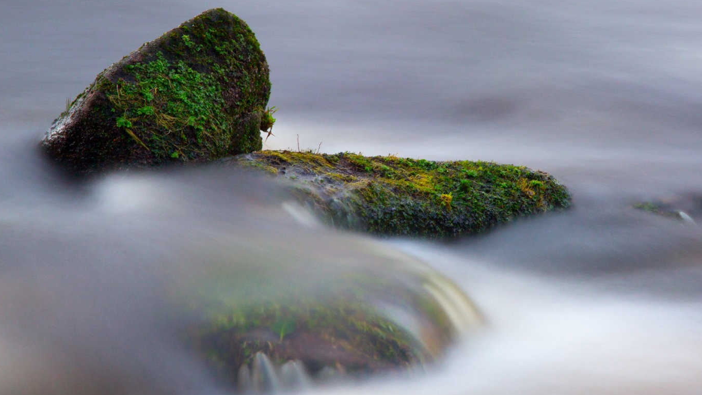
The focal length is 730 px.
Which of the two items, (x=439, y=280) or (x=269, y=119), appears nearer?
(x=439, y=280)

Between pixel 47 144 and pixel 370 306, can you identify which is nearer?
pixel 370 306

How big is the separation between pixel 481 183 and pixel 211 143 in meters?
2.07

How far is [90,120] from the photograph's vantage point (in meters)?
5.22

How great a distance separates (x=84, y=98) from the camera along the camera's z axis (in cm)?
530

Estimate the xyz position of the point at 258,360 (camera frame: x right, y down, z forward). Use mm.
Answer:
(-451, 802, 3623)

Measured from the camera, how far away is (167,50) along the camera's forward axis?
5494 millimetres

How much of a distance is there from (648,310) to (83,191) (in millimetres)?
4051

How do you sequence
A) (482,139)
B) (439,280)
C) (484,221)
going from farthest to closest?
(482,139) > (484,221) > (439,280)

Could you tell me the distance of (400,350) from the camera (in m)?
3.84

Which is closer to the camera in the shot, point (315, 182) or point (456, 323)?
point (456, 323)

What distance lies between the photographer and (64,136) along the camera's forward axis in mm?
5480

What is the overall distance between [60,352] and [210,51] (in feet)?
8.95

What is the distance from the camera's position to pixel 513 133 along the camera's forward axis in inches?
380

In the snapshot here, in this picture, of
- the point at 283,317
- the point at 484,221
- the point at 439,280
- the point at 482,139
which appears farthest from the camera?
the point at 482,139

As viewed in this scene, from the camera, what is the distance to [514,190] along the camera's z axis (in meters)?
5.82

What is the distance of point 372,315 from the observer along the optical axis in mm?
3977

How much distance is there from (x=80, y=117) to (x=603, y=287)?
158 inches

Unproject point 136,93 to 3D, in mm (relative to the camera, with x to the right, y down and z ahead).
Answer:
(-1490, -723, 5233)

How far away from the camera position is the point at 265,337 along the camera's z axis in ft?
12.2

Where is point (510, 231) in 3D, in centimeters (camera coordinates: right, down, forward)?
(125, 26, 568)

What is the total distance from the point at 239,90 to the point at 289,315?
7.75 feet

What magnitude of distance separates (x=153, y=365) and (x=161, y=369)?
49 mm
